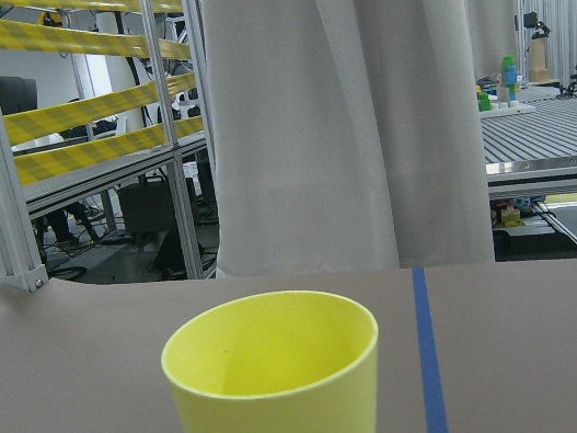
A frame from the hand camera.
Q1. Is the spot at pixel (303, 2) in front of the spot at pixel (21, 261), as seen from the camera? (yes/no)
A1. no

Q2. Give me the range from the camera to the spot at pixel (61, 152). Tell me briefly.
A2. I'd say 1607 millimetres.

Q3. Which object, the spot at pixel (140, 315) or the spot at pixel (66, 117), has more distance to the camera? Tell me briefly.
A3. That would be the spot at pixel (66, 117).

